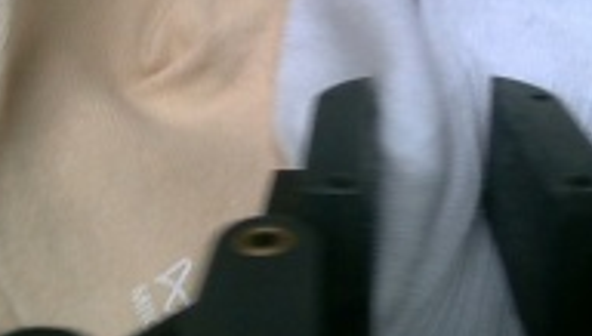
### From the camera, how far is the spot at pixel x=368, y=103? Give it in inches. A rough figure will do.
It's about 4 inches away.

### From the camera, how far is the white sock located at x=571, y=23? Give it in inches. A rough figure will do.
It's about 3 inches away.

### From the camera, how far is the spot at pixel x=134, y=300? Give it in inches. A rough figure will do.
It's about 4 inches away.

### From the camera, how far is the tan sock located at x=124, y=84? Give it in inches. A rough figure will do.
It's about 5 inches away.

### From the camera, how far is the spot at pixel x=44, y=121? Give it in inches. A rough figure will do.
It's about 4 inches away.

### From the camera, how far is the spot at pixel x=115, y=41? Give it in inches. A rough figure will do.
It's about 5 inches away.

